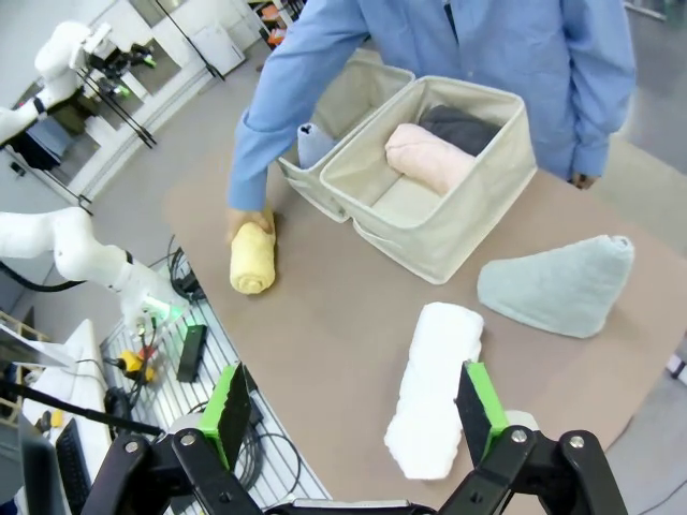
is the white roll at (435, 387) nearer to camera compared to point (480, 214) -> yes
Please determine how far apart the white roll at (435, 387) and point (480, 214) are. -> Straight line: 26.6 cm.
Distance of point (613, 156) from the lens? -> About 148.3 cm.
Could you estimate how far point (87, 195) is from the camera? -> Its depth is about 385.0 cm.
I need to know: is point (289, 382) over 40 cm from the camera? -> yes
